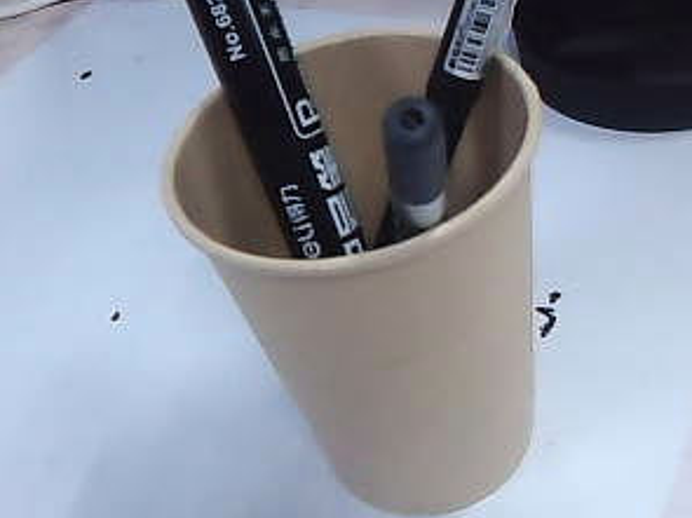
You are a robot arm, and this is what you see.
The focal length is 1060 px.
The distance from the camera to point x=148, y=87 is 418 millimetres.
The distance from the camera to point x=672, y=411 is 255 millimetres.
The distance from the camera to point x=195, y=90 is 409 millimetres.
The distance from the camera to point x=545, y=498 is 246 millimetres.
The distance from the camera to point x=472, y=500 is 247 millimetres.
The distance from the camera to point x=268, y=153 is 221 millimetres.
